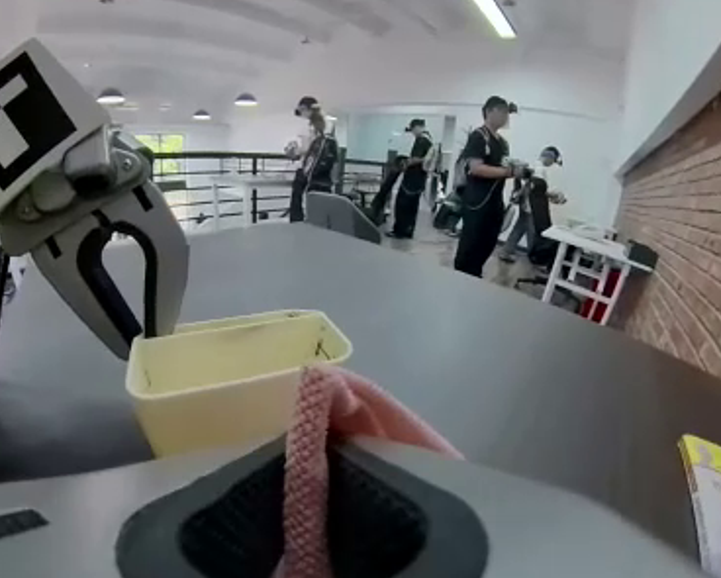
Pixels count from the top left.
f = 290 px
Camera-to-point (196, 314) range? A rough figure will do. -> 366 mm
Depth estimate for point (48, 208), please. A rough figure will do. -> 103 mm
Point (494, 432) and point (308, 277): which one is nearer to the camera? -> Point (494, 432)
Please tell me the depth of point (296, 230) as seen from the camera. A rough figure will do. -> 883 mm
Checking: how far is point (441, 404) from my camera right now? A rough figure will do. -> 283 mm
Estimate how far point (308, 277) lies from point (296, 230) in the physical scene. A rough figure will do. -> 390 mm
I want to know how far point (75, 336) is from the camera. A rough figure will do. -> 265 mm
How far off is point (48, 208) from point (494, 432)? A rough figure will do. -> 376 mm
